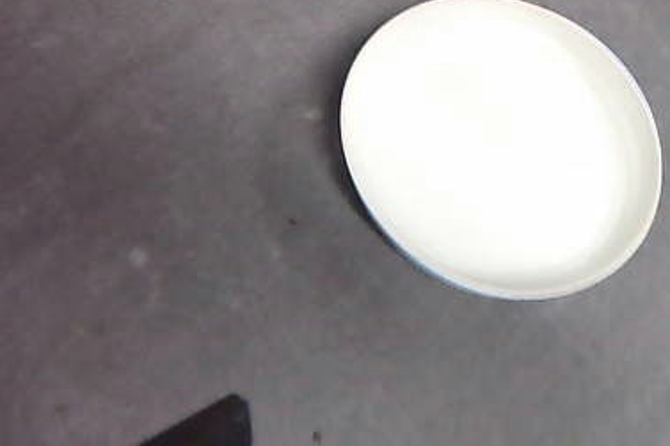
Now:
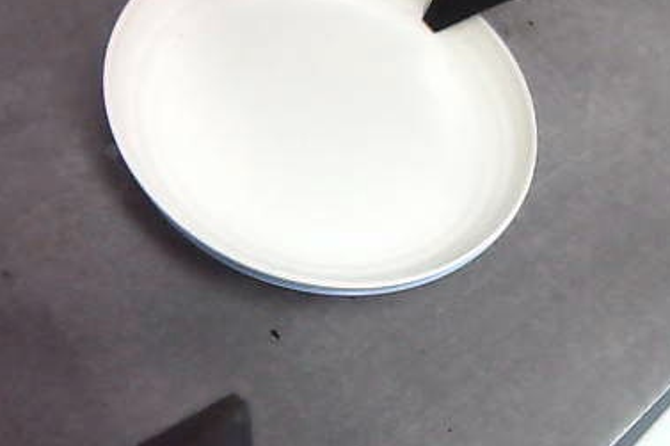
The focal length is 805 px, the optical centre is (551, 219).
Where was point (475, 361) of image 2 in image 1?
[504, 440]
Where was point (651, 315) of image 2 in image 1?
[667, 369]
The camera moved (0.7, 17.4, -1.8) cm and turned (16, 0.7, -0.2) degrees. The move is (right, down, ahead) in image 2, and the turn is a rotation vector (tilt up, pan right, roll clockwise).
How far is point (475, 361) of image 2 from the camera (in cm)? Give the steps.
Match in image 1: (504, 440)
Lens distortion: small
With the camera's turn undone = (504, 440) rotated by (-16, -0.7, 0.2) degrees = (486, 710)
Shift in y = 710 − 361 = 349 px
Pixels from centre = 710 − 219 = 491 px
Depth = (focal length × move down − pixels from centre × move ahead) ÷ shift = (805 × 17.4 − 491 × (-1.8)) ÷ 349 = (14007 − (-883.8)) ÷ 349 = 14890.8 ÷ 349 = 42.7 cm
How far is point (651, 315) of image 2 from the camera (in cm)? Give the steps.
Match in image 1: (667, 369)
Lens distortion: small
With the camera's turn undone = (667, 369) rotated by (-16, -0.7, 0.2) degrees = (667, 621)
Shift in y = 621 − 315 = 306 px
Pixels from centre = 621 − 219 = 402 px
Depth = (focal length × move down − pixels from centre × move ahead) ÷ shift = (805 × 17.4 − 402 × (-1.8)) ÷ 306 = (14007 − (-723.6)) ÷ 306 = 14730.6 ÷ 306 = 48.1 cm
